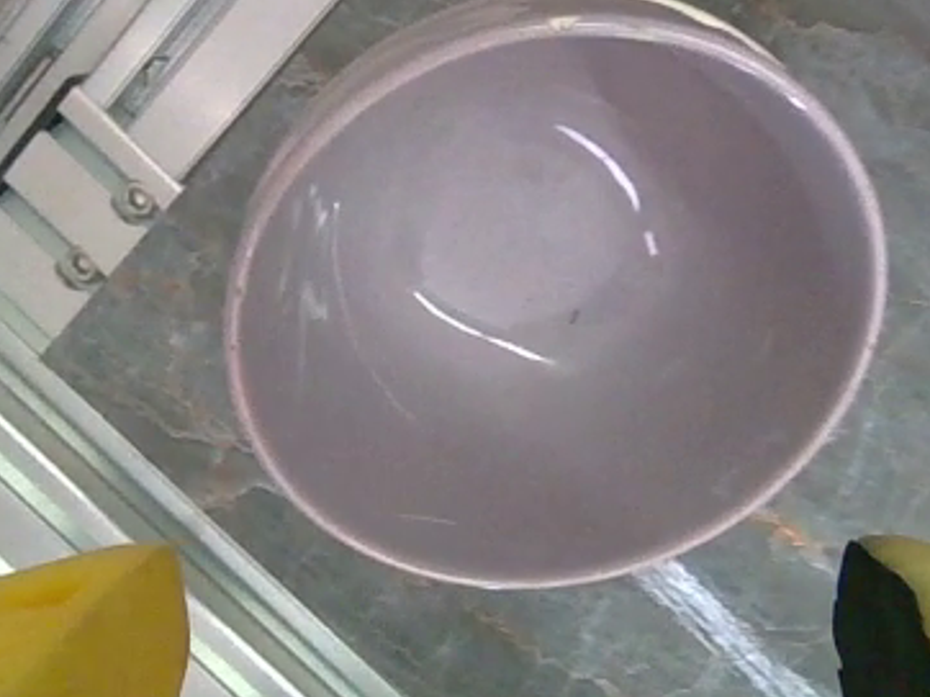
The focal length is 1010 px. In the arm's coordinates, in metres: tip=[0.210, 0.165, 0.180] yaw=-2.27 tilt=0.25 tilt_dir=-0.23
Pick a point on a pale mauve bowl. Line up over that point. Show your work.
Pale mauve bowl: at (556, 284)
Spot straight below the gripper: (580, 203)
Error right in the image ≈ -0.005 m
Error up in the image ≈ -0.014 m
Image right, in the arm's axes = (cos(yaw), sin(yaw)) = (cos(-2.27), sin(-2.27)) = (-0.644, -0.765)
Image up, in the arm's axes = (-sin(yaw), cos(yaw)) = (0.765, -0.644)
Move = error right × image right + error up × image up = -0.005 × (-0.644, -0.765) + (-0.014) × (0.765, -0.644) = (-0.007, 0.013) m
Target = tip + move = (0.210, 0.165) + (-0.007, 0.013) = (0.203, 0.178) m
Distance to move = √((-0.007)² + 0.013²) = 0.015 m
Already lined up (within 0.02 m)? 0.015 < 0.02, so yes
